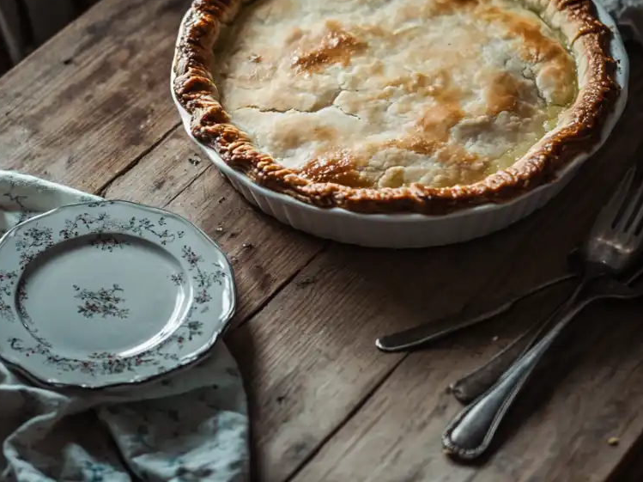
depth at the white ceramic pie dish at <420, 222>: 41.7 inches.
